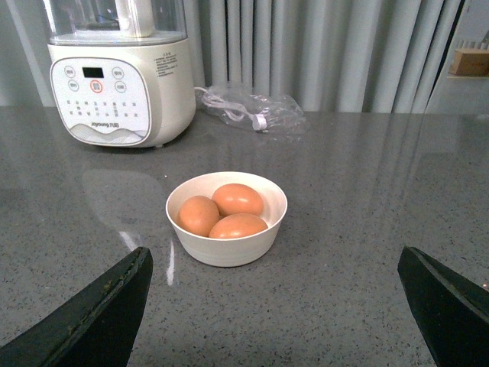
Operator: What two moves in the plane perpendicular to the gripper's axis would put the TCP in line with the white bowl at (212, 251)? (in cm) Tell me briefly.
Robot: Shift 3.7 cm to the left and 11.3 cm down.
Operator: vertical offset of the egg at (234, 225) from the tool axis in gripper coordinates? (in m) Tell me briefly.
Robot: Go 0.097 m down.
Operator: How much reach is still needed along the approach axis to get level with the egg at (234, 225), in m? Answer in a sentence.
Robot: The along-axis distance from the fingertips to the egg at (234, 225) works out to 0.143 m.
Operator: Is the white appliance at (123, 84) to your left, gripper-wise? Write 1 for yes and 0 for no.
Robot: 1
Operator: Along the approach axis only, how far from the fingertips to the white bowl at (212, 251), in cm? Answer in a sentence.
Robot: Depth-wise, along the approach, the white bowl at (212, 251) lies in front of the fingers by 12.7 cm.
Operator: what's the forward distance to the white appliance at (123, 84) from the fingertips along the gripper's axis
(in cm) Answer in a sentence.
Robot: Counting only the direction the gripper points, the white appliance at (123, 84) is ahead of the jaw tips by 37.0 cm.
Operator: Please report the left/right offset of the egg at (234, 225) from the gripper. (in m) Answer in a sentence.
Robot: The arm's lateral step to align the jaws with the egg at (234, 225) is 0.017 m to the left.
